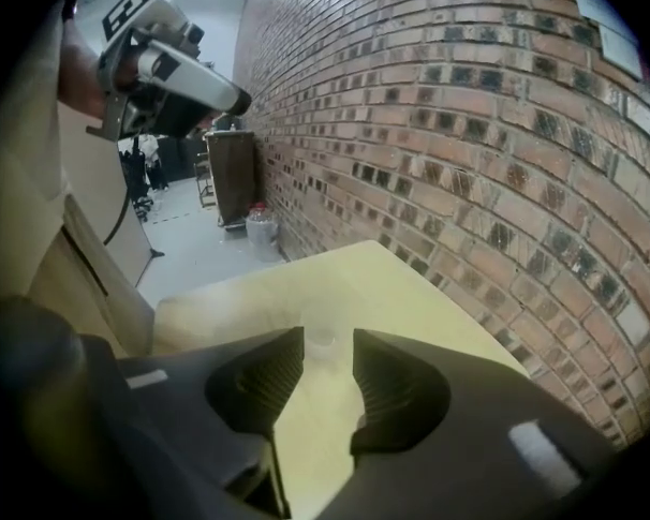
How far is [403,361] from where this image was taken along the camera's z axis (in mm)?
65

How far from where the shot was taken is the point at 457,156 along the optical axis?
243 millimetres

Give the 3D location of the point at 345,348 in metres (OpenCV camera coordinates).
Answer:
(0.034, 0.149, 0.253)

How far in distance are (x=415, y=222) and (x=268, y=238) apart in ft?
3.94

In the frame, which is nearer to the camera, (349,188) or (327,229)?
(349,188)

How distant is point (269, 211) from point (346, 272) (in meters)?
1.11

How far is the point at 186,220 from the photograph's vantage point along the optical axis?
1.92m

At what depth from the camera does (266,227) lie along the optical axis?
1.27 m

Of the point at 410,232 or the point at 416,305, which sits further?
the point at 410,232

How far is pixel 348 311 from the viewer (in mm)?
310

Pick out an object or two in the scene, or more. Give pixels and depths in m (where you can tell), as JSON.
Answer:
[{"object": "red-brick wall", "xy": [470, 142]}, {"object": "pale-yellow wooden counter", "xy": [356, 277], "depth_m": 0.386}, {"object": "small clear plastic cup", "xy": [321, 343]}]

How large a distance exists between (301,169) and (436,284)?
32.10 inches

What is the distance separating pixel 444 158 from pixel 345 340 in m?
0.43

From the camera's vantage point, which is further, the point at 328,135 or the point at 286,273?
the point at 328,135

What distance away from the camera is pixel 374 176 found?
44.6cm

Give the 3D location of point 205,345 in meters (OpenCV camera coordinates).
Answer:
(-0.198, 0.145, 0.220)

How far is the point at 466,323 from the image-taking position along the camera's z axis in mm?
298

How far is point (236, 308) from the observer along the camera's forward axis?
0.28 m
